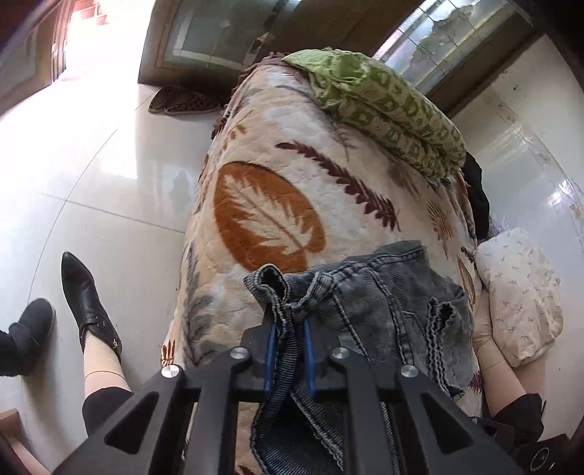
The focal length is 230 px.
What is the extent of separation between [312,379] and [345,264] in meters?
0.119

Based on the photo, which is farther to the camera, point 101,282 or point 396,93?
point 101,282

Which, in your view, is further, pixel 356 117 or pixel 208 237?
pixel 356 117

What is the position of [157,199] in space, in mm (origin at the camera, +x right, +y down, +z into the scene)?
(-388, -152, 572)

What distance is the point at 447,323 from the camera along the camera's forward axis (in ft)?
0.785

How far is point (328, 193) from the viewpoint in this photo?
0.880ft

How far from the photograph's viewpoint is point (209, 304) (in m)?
0.174

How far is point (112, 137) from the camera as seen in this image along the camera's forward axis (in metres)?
0.558

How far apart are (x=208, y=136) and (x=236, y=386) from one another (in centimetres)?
90.0

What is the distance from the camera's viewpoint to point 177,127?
27.80 inches

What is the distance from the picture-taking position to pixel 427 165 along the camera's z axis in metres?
0.476

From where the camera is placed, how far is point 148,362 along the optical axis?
40.4 cm

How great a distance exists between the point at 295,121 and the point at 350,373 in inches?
13.56

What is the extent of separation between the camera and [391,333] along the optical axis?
0.171 m

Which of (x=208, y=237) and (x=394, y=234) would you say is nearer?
(x=208, y=237)

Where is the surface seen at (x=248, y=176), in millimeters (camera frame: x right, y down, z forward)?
(-45, -82, 237)

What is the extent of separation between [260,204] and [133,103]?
0.993m

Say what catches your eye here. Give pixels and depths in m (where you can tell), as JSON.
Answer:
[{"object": "white floral pillow", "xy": [517, 293]}, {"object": "green patterned cloth", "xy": [383, 109], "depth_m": 0.323}, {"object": "leaf-patterned blanket", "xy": [292, 175], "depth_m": 0.254}]
